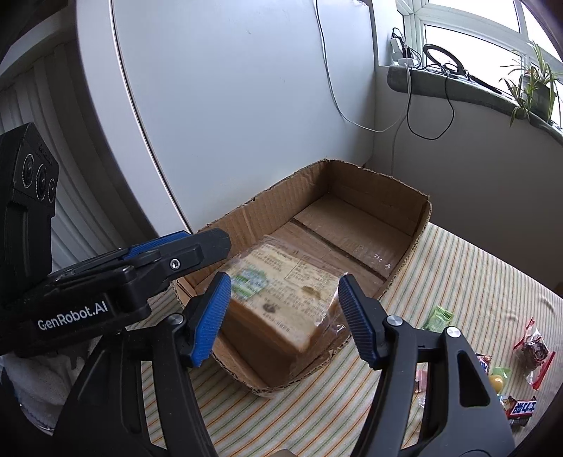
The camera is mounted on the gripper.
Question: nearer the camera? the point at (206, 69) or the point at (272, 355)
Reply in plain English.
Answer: In this photo, of the point at (206, 69) and the point at (272, 355), the one closer to the camera is the point at (272, 355).

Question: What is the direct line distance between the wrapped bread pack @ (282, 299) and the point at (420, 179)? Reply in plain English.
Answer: From the wrapped bread pack @ (282, 299) to the point at (420, 179) it is 62.0 cm.

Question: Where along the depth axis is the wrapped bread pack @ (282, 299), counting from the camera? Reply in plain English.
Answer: Relative to the camera, the wrapped bread pack @ (282, 299) sits at a depth of 17.7 cm.

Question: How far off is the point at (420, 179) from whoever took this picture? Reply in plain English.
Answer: The point at (420, 179) sits 57.4 cm from the camera.

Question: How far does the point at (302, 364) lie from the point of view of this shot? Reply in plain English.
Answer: The point at (302, 364) has a depth from the camera of 15.3 cm.

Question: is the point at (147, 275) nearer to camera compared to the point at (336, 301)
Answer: Yes

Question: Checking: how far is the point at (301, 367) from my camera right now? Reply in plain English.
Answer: Looking through the camera, the point at (301, 367) is about 15.4 cm away.

